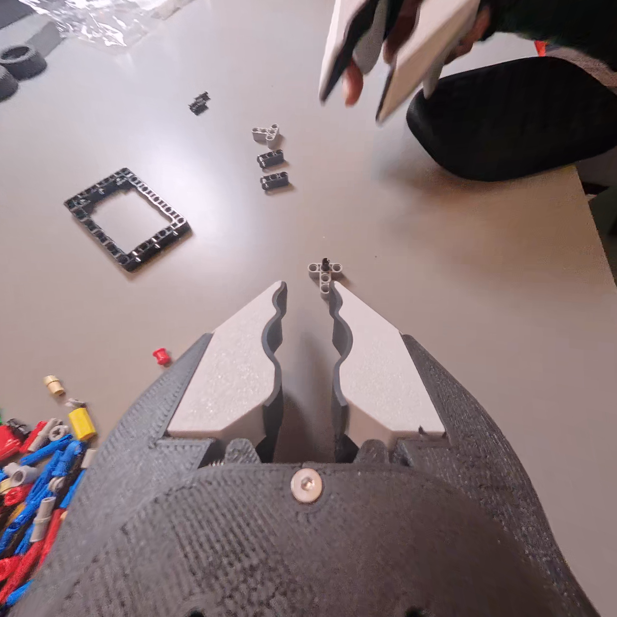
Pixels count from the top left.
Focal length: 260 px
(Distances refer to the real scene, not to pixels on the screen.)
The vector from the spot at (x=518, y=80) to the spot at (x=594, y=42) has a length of 56 millimetres.
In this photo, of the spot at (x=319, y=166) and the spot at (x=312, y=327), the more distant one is the spot at (x=319, y=166).
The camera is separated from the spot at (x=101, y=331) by 167 millimetres.
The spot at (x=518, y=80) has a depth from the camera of 238 millimetres.
